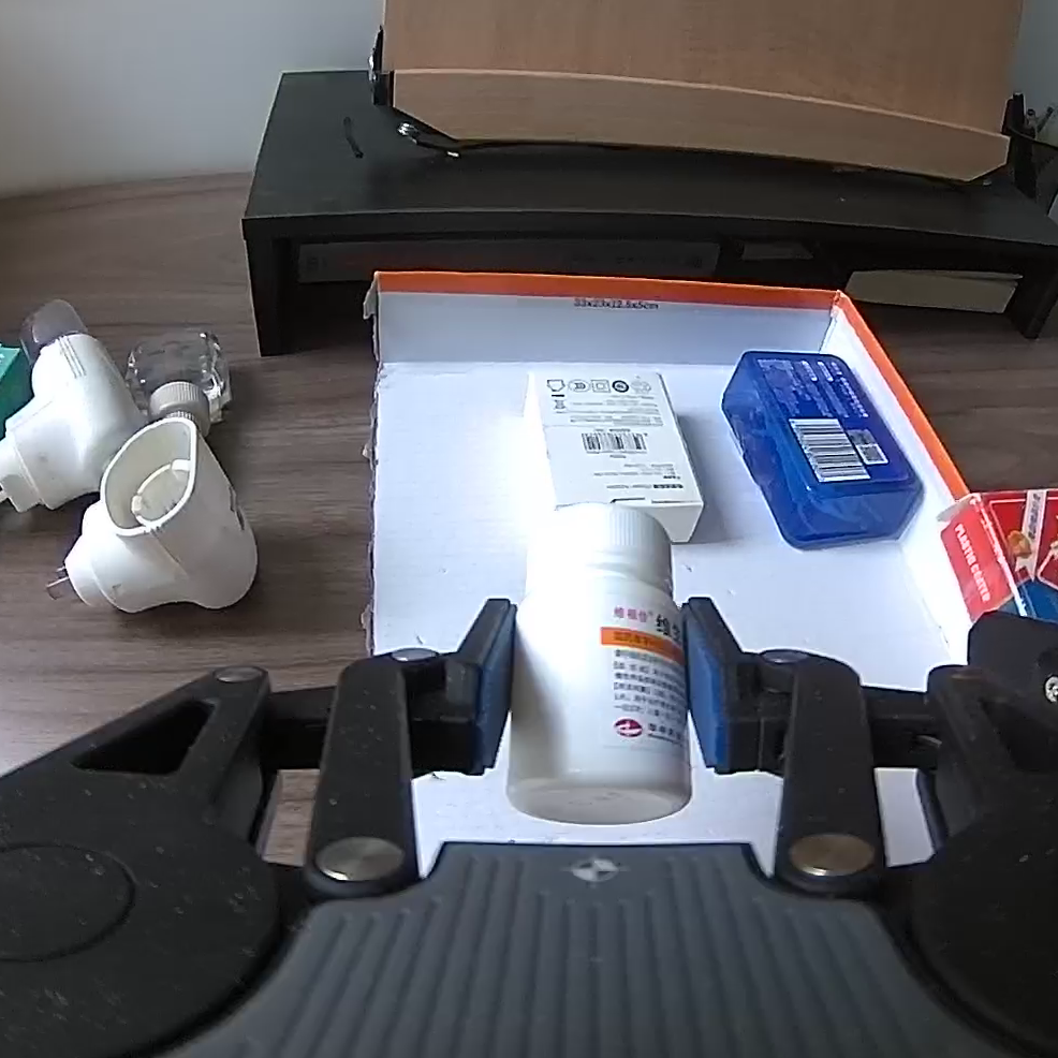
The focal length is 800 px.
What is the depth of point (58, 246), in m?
0.408
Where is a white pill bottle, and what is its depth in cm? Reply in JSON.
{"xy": [599, 660], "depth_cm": 13.0}
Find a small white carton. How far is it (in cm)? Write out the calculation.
Position in the image: (617, 445)
Edge pixels: (528, 453), (687, 453)
Apparent size = 687 - 528 = 159 px
Real size ≈ 6.3 cm
Depth = focal length * real size / apparent size = 800 * 6.3 / 159 = 31.7 cm
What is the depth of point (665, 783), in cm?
12.0
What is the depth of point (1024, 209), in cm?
47.1
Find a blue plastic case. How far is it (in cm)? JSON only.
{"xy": [819, 445], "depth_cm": 32.6}
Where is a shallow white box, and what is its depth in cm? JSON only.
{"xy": [454, 520], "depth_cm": 31.2}
